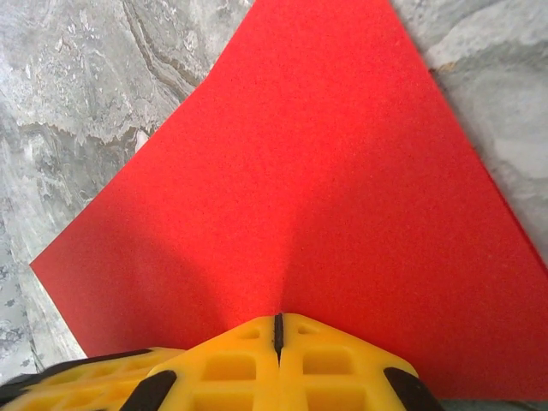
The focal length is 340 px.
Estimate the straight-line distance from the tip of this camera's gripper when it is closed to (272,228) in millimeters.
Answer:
30

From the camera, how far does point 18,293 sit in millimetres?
574

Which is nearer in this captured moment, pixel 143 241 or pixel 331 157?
pixel 331 157

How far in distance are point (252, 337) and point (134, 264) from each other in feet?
0.346

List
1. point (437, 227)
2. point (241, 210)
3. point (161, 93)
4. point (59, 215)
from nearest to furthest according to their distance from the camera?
1. point (437, 227)
2. point (241, 210)
3. point (161, 93)
4. point (59, 215)

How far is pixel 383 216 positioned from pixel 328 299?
0.087 ft

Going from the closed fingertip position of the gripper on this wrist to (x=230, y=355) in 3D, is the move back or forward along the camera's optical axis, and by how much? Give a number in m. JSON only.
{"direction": "back", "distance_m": 0.022}

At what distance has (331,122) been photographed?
0.232ft

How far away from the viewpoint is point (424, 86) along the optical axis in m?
0.057

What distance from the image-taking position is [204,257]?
11.5 centimetres

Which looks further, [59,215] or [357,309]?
[59,215]

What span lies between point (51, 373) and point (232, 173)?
0.099 m

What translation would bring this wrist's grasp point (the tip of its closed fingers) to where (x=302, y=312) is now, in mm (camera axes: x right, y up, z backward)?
(6, 7, 5)

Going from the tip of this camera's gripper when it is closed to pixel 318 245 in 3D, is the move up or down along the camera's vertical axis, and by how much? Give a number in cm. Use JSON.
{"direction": "up", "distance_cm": 2.6}

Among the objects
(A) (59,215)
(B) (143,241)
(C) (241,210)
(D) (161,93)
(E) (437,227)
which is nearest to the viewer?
(E) (437,227)

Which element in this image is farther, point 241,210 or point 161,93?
point 161,93

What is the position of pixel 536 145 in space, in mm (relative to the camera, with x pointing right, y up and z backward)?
(38, 9, -49)

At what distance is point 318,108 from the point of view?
0.072m

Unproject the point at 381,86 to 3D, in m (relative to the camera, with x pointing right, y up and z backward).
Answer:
(0.020, 0.022, -0.062)

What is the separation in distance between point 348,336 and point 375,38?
0.062 metres

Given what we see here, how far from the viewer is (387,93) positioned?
0.201ft

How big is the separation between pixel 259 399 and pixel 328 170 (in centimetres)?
4.6

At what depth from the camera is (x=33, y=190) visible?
308 millimetres

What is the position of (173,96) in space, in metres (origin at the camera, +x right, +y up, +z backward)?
(-0.035, 0.037, -0.114)

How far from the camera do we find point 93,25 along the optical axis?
146 millimetres

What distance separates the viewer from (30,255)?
0.402m
